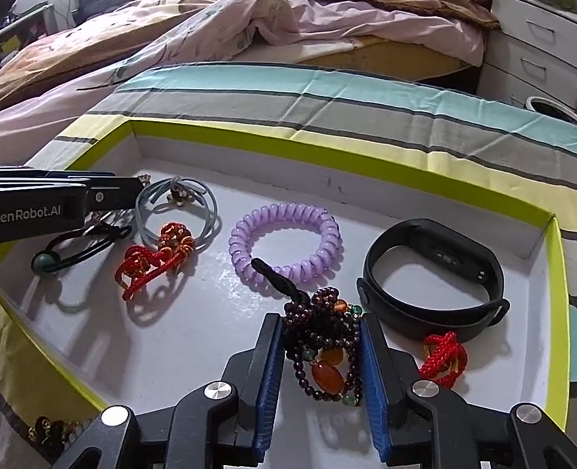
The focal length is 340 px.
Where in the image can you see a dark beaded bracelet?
[321, 344]

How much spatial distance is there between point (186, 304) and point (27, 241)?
0.400 feet

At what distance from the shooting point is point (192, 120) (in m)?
0.276

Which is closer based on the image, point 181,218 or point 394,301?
point 394,301

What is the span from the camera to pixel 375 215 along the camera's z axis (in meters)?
0.177

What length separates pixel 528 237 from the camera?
5.49 inches

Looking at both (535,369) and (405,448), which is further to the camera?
(535,369)

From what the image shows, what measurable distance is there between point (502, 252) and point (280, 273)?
112 mm

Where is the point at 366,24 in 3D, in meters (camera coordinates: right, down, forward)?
(0.192, -0.547, 0.756)

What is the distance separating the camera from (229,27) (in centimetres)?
60.8

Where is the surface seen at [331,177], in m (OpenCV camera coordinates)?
(0.023, -0.030, 0.180)

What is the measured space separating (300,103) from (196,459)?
271 mm

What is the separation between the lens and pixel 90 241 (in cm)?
18.5

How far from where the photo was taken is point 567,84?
72.6 centimetres

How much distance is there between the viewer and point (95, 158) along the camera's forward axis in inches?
8.25

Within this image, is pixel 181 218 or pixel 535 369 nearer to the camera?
pixel 535 369

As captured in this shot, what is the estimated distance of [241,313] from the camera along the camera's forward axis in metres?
0.148

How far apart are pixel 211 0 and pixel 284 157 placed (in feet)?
4.432
